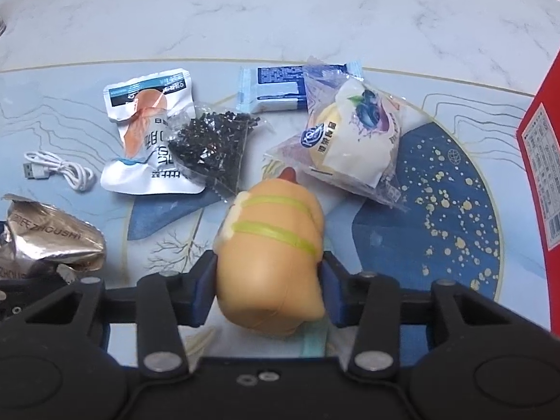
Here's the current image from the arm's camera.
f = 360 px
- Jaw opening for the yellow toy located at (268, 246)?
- Best guess: 0.040 m.
